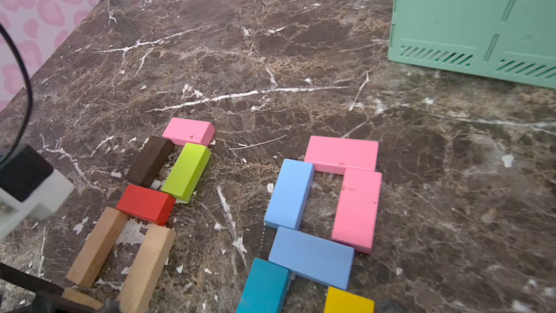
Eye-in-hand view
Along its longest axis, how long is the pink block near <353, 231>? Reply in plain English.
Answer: 60mm, roughly.
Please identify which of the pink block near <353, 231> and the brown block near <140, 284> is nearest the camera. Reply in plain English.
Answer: The pink block is nearer the lens.
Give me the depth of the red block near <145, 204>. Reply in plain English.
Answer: It's roughly 283mm from the lens.
